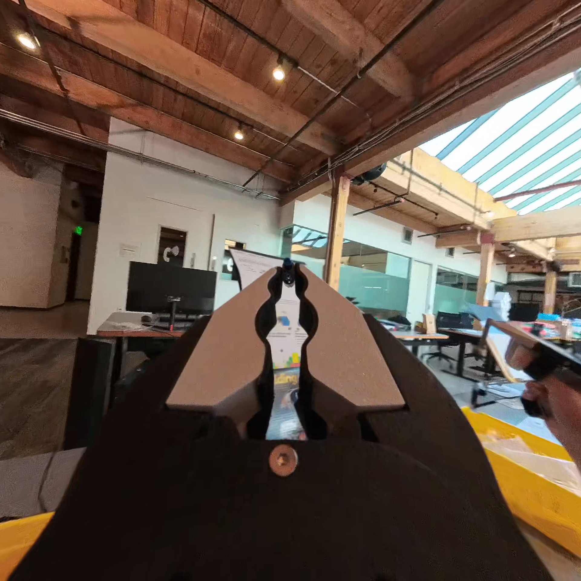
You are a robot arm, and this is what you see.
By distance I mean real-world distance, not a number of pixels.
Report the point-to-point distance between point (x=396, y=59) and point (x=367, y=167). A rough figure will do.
4 feet
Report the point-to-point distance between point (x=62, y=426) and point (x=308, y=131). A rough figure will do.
13 feet
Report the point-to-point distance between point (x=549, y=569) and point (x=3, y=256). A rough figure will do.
26 feet
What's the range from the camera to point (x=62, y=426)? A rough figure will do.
5 feet
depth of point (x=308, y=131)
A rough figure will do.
11 feet
